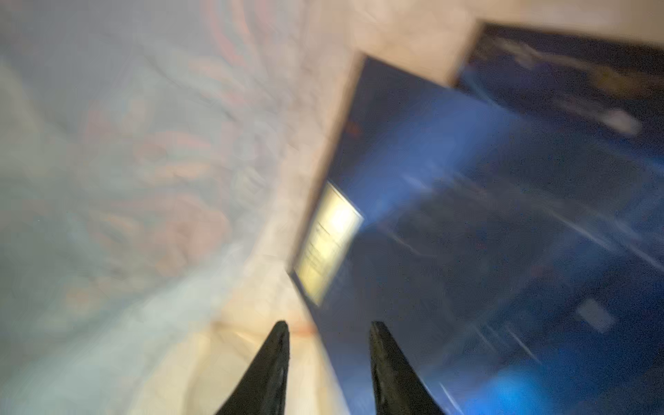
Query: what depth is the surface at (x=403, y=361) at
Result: Approx. 7.2 centimetres.
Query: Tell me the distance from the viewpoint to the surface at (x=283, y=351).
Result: Approx. 8.4 centimetres.
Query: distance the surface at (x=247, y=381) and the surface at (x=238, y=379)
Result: Approx. 20.3 centimetres.
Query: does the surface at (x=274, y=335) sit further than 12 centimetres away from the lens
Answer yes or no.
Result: No.
